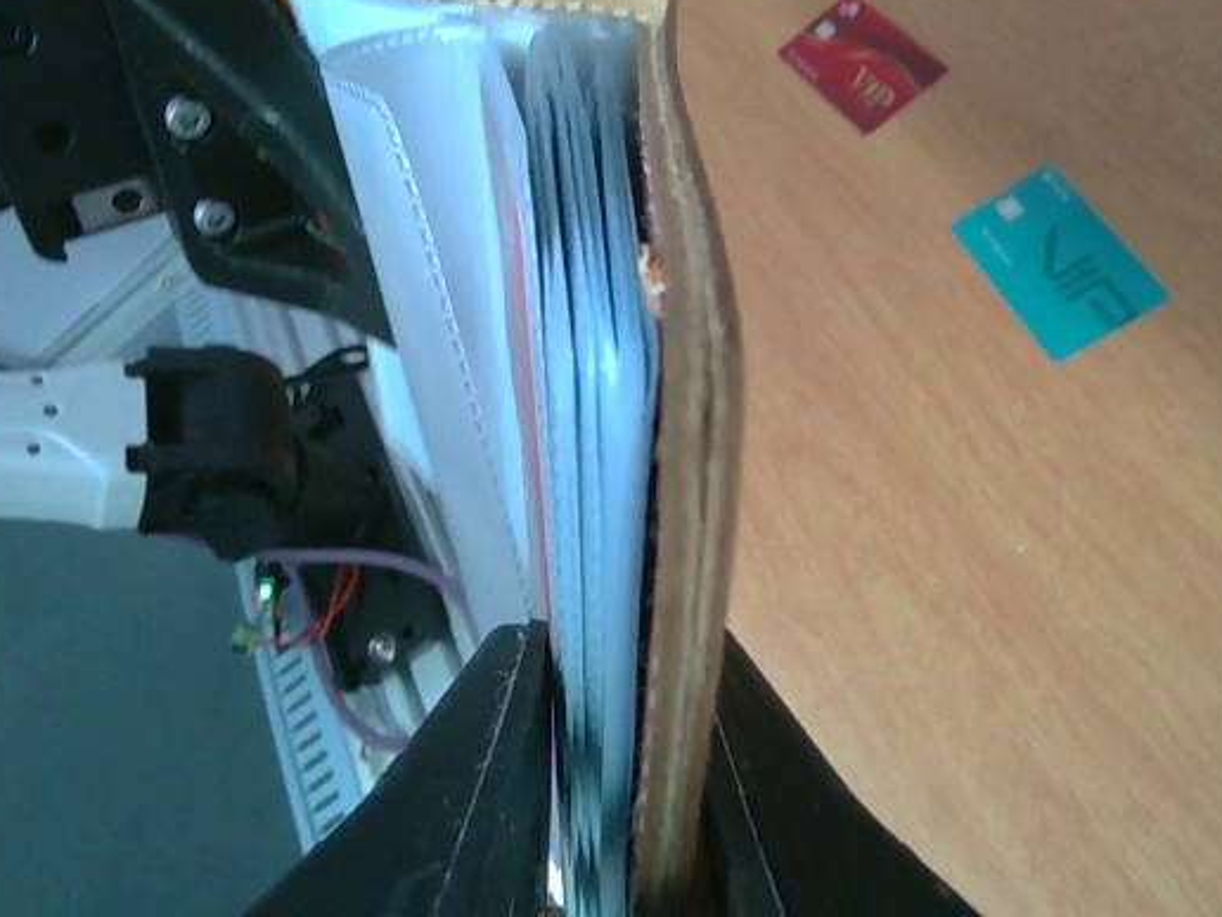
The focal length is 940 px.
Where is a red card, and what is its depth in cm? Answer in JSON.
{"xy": [856, 58], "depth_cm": 50.0}
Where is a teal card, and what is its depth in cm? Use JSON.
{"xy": [1066, 276], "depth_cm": 40.5}
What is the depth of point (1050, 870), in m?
0.328
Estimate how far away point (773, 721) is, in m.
0.071
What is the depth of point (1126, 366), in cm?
38.1
